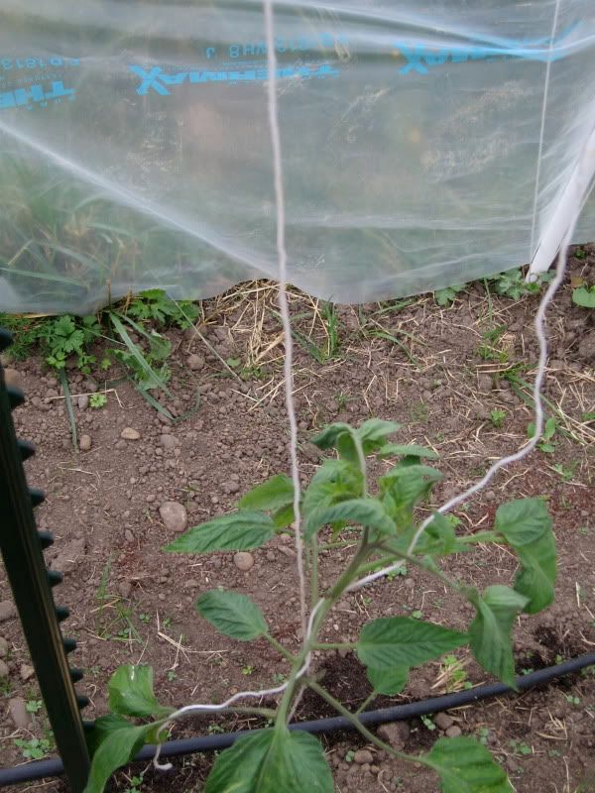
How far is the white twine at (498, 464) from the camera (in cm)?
80.0
